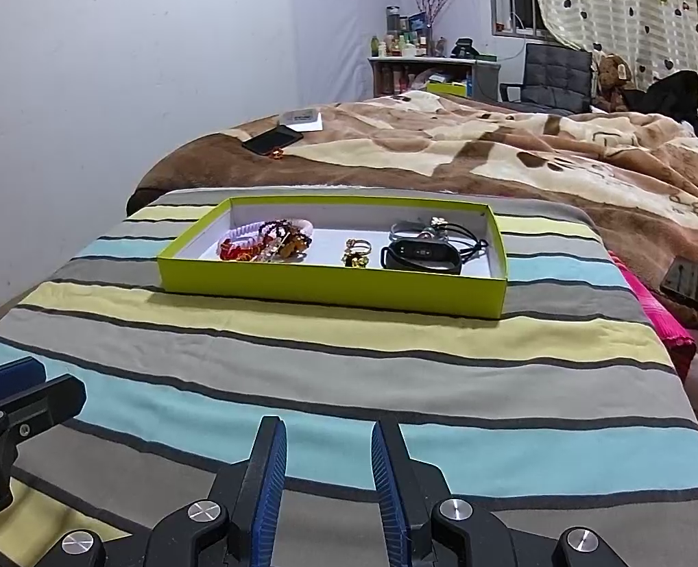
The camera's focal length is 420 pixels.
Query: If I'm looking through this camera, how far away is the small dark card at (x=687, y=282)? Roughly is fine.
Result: I'd say 48 centimeters.
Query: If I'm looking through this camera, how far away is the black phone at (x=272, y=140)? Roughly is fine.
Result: I'd say 103 centimeters.
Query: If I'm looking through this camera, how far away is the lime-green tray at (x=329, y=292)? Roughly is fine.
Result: I'd say 31 centimeters.
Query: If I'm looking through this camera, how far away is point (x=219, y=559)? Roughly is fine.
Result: I'd say 6 centimeters.
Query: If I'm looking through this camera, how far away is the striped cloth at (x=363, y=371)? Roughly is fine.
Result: I'd say 25 centimeters.
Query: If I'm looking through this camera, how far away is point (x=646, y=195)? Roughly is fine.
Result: I'd say 73 centimeters.
